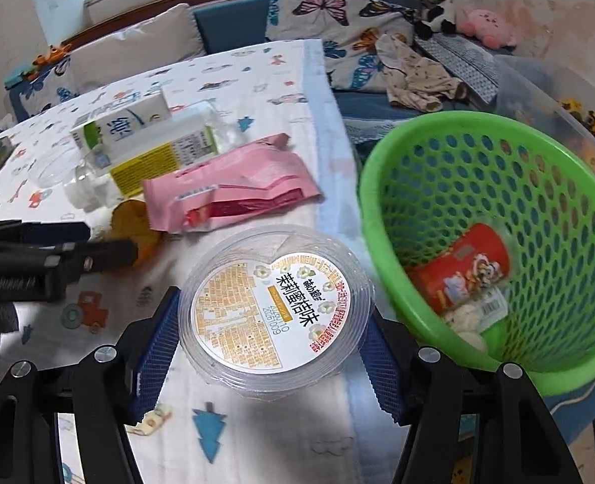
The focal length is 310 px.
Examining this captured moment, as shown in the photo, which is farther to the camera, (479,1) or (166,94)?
(479,1)

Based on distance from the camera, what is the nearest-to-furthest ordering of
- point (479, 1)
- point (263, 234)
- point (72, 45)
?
1. point (263, 234)
2. point (479, 1)
3. point (72, 45)

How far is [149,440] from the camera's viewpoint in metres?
0.125

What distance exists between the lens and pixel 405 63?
892 mm

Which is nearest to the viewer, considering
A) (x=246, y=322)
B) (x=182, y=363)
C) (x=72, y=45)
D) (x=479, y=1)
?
(x=246, y=322)

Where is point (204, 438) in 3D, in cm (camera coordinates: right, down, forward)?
(-4.4, 10.0, 12.8)

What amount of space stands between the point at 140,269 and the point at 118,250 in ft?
0.152

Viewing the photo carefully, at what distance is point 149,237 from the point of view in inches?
7.90

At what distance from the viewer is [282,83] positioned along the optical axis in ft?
1.222

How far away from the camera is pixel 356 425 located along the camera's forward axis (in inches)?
5.00

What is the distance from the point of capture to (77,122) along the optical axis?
9.56 inches

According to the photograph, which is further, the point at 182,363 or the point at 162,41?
the point at 162,41

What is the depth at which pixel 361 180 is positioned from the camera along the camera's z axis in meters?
0.215

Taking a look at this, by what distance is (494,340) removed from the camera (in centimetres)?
33.6

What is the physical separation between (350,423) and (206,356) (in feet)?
0.266

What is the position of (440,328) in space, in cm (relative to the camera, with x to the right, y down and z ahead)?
(7.5, 4.6, 14.6)

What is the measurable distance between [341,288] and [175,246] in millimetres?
145

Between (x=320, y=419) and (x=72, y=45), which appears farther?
(x=72, y=45)

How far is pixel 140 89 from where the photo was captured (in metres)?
0.448

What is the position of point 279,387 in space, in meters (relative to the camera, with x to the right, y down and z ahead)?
(-0.005, 0.046, 0.090)

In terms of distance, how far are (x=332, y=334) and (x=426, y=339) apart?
0.078m

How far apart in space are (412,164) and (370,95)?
76.5 cm

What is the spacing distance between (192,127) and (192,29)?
108.3cm
